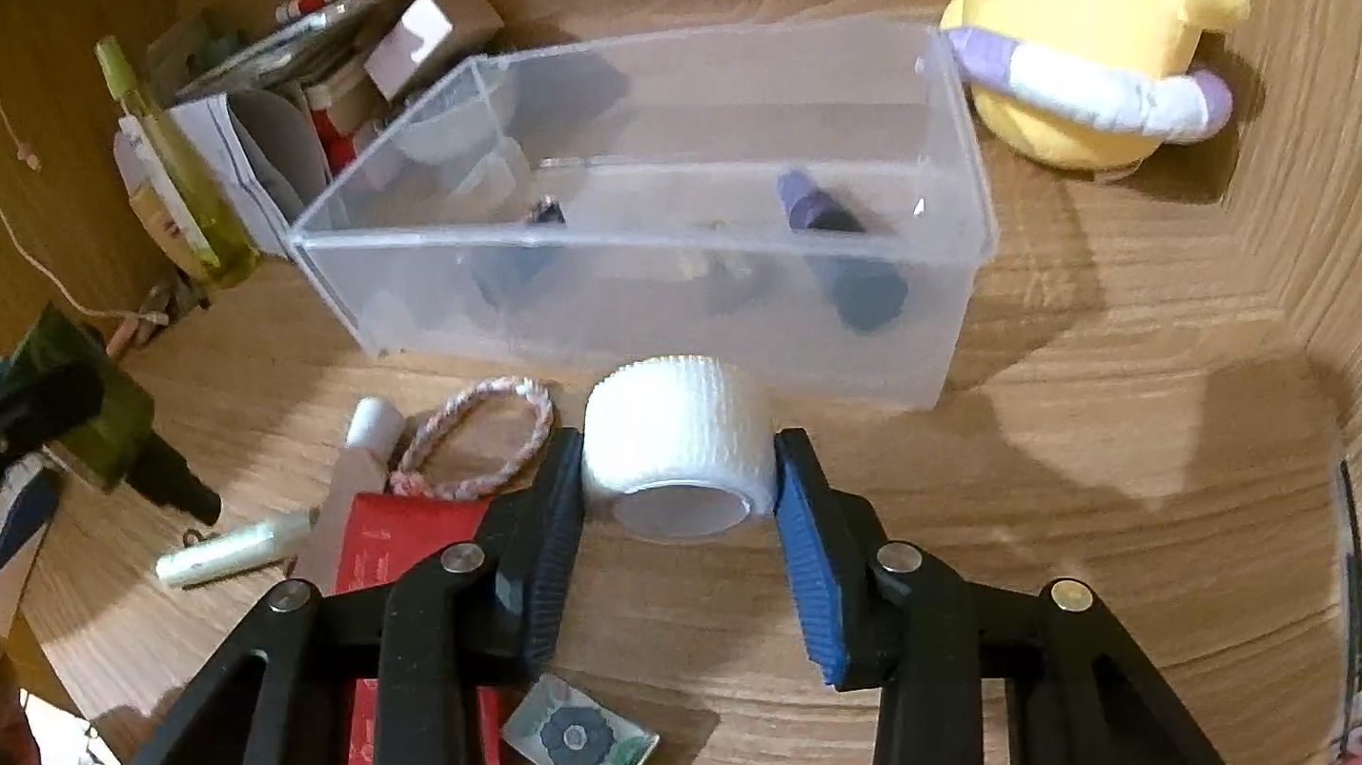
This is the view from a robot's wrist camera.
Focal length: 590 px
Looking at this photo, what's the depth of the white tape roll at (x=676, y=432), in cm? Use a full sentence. The white tape roll at (x=676, y=432) is at a depth of 10.1 cm.
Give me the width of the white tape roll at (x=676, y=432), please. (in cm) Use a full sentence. The width of the white tape roll at (x=676, y=432) is 3.5 cm.
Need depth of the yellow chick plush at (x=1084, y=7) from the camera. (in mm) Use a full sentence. The yellow chick plush at (x=1084, y=7) has a depth from the camera of 170 mm.
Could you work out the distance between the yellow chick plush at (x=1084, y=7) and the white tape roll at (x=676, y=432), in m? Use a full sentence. Taking depth into account, the yellow chick plush at (x=1084, y=7) and the white tape roll at (x=676, y=432) are 0.226 m apart.
